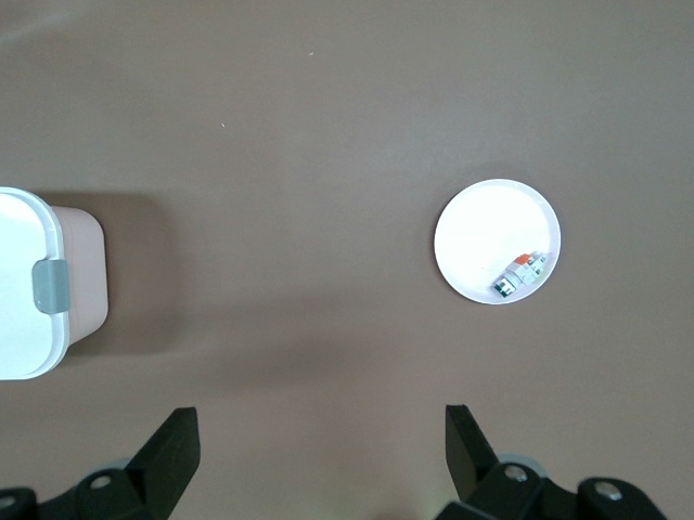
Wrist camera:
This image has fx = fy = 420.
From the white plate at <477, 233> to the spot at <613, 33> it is 343mm.
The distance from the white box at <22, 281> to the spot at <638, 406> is 886mm.
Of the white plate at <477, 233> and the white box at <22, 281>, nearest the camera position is the white box.
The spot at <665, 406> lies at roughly 653mm from the camera.
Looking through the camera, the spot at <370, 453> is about 676mm away.
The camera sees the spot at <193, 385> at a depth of 672mm.
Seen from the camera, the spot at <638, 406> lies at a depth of 654mm.
